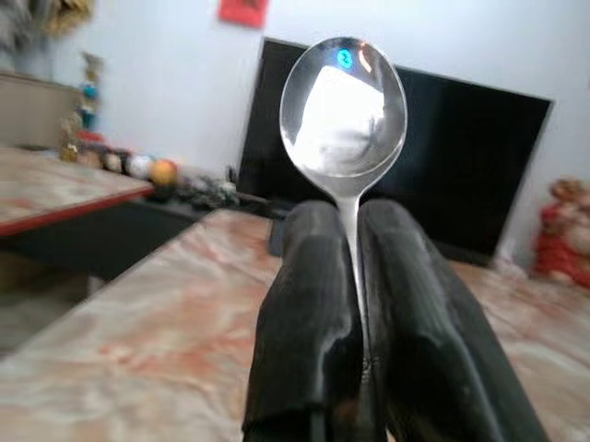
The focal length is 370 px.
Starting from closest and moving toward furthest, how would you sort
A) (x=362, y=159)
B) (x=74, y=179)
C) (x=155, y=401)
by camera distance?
(x=362, y=159) < (x=155, y=401) < (x=74, y=179)

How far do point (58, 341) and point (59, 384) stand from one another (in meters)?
0.058

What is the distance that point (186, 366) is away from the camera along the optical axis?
334 mm

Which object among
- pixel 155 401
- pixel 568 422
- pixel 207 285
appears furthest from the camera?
pixel 207 285

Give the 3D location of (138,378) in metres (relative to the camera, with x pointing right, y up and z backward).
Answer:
(-0.130, -0.138, -0.307)

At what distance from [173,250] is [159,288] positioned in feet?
0.437

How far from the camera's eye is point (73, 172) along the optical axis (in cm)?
92.6

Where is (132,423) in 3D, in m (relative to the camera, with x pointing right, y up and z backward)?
(-0.116, -0.151, -0.264)

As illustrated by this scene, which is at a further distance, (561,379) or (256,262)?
(256,262)

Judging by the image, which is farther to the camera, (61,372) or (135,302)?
(135,302)

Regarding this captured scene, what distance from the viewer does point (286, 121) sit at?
11.9 centimetres

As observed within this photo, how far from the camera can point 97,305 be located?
396 millimetres

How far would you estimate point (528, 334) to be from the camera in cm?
55.1

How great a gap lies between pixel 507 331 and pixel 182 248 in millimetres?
520

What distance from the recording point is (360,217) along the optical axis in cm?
9.3

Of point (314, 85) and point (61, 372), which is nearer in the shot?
point (314, 85)

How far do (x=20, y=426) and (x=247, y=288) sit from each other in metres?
0.292

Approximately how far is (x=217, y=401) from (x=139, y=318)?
142 mm

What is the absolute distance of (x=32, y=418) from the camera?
25.2cm

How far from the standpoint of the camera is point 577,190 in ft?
4.387

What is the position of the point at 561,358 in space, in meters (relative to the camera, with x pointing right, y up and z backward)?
(0.366, -0.199, -0.499)

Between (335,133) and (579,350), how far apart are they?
0.628m

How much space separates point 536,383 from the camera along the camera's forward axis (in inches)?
16.68
